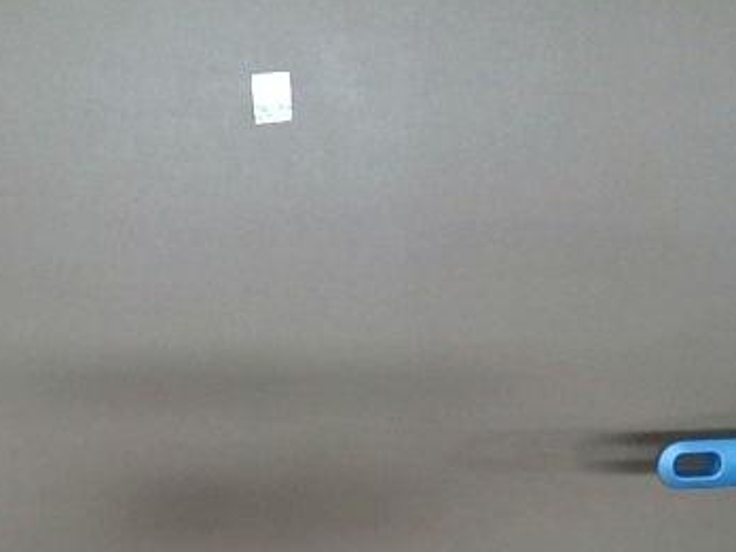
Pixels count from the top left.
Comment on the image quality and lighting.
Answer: Dim and slightly grainy, with soft shadows
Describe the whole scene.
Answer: A mostly bare, grey-brown surface fills the view, with a small white rectangular piece in the upper left part. At the lower right, the rounded end of a blue object with an oval hole, possibly a handle, comes in from the edge. Soft dark shadows fall across the lower part of the surface.
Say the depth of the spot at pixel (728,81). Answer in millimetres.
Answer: The z-distance from the camera to the spot at pixel (728,81) is 568 mm.
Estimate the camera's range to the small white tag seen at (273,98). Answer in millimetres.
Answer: In camera coordinates, the small white tag seen at (273,98) has a depth of 536 mm.
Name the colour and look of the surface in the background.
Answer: Plain, smooth grey-brown surface
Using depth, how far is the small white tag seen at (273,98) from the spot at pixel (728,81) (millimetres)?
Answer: The Euclidean distance from the small white tag seen at (273,98) to the spot at pixel (728,81) measures 292 mm.
